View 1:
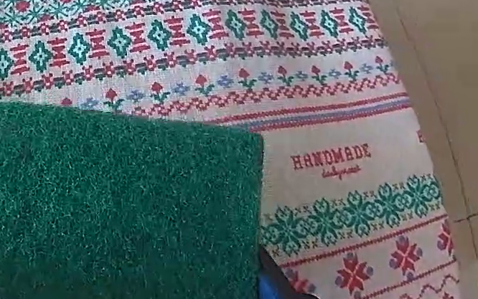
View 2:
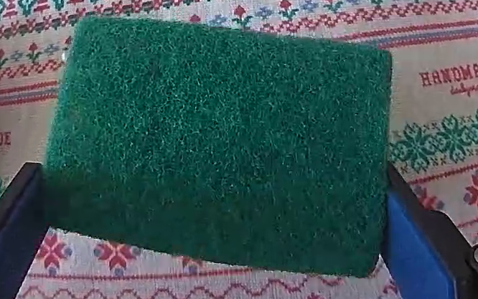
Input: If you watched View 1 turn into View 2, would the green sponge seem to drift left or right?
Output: right
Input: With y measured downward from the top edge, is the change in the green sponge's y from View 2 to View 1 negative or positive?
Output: positive
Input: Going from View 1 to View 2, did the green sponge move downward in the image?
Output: no
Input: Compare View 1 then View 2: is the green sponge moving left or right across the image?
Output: right
